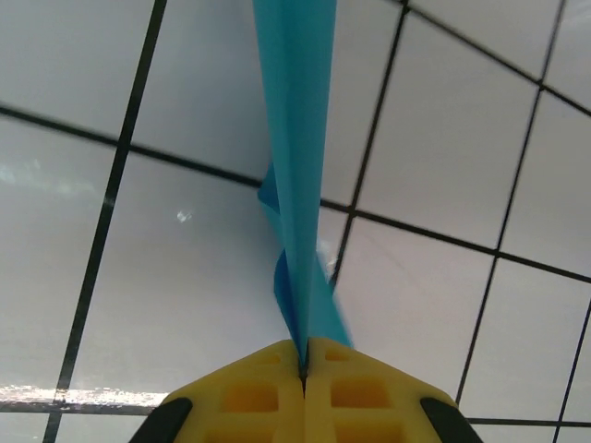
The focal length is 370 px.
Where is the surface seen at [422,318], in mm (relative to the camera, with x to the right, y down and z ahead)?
(68, 50, 193)

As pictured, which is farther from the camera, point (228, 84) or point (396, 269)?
point (396, 269)

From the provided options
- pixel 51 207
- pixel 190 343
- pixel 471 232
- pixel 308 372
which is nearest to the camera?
pixel 308 372

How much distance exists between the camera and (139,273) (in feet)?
0.458

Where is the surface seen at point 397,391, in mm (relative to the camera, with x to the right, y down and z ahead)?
(18, 30, 65)

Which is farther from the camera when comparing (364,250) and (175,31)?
(364,250)

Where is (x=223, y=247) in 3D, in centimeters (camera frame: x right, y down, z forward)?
(-2.9, 0.9, 15.0)

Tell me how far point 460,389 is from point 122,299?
189 millimetres

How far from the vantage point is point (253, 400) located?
7.2cm

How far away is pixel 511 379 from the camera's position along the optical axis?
0.225 meters

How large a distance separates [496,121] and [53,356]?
0.234m

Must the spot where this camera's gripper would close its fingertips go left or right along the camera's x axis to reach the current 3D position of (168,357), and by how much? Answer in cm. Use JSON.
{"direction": "left", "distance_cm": 5.3}

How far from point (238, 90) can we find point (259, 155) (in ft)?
0.088

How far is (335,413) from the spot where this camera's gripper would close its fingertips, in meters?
0.034

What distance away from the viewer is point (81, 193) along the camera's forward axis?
0.425 feet

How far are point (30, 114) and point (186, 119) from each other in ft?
0.168

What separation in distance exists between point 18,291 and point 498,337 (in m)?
0.241

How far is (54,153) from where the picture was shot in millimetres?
125

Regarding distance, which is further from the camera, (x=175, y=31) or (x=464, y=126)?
(x=464, y=126)

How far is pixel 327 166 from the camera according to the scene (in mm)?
164

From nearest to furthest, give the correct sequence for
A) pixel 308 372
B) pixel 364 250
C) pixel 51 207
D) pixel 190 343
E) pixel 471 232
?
pixel 308 372
pixel 51 207
pixel 190 343
pixel 364 250
pixel 471 232

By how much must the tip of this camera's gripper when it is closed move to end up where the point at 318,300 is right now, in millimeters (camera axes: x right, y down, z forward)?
(9, 0, 76)

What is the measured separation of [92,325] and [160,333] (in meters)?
0.025

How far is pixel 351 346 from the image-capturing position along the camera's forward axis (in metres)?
0.178

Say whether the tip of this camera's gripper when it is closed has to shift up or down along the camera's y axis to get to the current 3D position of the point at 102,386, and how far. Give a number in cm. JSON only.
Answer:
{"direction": "down", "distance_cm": 2.7}

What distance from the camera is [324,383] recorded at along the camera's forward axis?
6.9 cm

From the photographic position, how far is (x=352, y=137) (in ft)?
0.546
